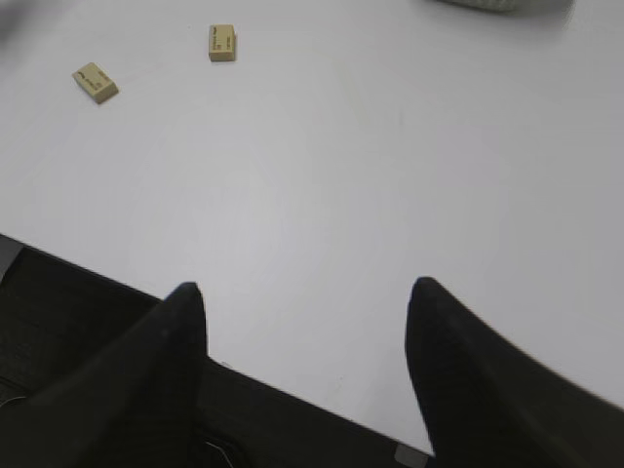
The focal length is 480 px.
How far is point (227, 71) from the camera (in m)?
0.419
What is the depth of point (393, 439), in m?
0.295
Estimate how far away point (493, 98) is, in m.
0.406
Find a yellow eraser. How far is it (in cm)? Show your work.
Position in the image: (90, 77)
Edges: (82, 68), (109, 97)
Apparent span = sqrt((109 - 82)^2 + (97 - 68)^2) = 40 px
Actual span ≈ 3.3 cm
Depth = focal length * actual span / apparent span = 480 * 3.3 / 40 = 39.6 cm
